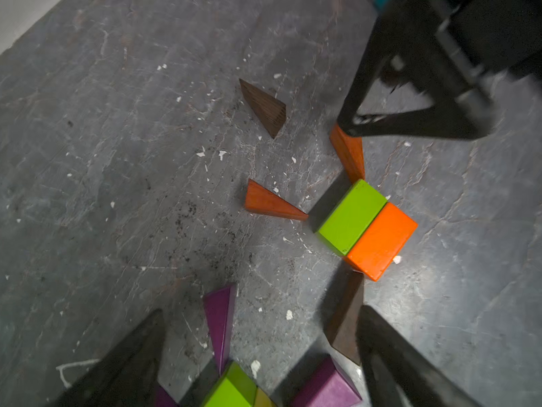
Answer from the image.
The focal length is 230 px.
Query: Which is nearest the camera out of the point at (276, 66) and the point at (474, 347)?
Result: point at (474, 347)
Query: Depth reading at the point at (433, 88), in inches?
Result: 3.8
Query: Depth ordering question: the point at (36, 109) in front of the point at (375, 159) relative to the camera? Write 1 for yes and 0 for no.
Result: 0
